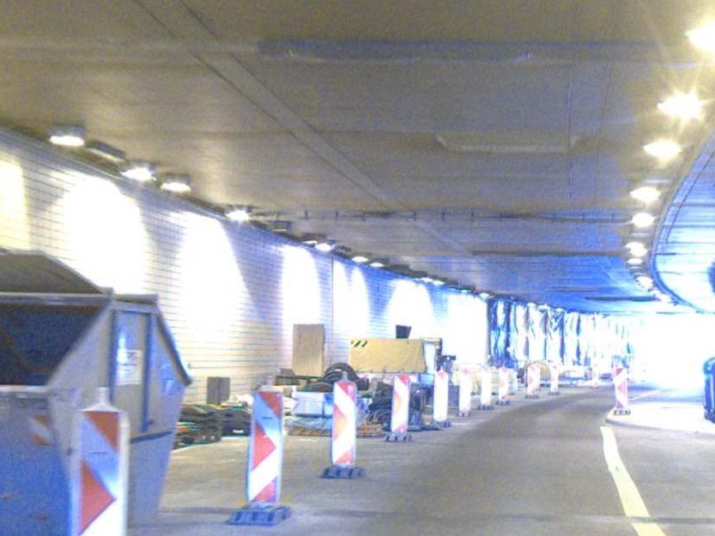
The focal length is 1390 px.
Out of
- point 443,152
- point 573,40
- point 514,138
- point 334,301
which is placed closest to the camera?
point 573,40

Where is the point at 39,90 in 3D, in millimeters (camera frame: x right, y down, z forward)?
(-3735, -1987, 17077)

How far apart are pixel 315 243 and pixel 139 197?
1174cm

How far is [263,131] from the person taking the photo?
19.6 m

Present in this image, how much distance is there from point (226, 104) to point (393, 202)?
10.9 metres

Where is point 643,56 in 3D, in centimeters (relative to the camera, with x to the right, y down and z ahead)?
(279, -198, 1347)

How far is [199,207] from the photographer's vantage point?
2838 cm

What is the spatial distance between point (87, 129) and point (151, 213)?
20.1 feet

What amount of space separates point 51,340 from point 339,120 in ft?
18.4

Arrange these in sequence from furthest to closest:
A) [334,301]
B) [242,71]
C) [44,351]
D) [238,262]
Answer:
[334,301], [238,262], [242,71], [44,351]

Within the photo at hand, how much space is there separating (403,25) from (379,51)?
2.58ft

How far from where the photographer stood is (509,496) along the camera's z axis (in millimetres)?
15349

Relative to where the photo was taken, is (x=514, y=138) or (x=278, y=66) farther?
(x=514, y=138)

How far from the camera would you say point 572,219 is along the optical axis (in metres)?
29.3

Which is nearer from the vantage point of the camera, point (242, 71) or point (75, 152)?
point (242, 71)

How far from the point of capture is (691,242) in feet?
116

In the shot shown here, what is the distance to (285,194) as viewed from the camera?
27307 millimetres

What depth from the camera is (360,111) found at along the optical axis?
58.2 ft

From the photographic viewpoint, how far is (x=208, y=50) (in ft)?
46.8

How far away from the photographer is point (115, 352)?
470 inches

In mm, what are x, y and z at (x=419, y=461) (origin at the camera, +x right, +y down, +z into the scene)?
(900, 2700, 20165)

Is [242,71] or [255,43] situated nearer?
[255,43]

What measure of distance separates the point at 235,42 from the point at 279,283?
70.3 ft
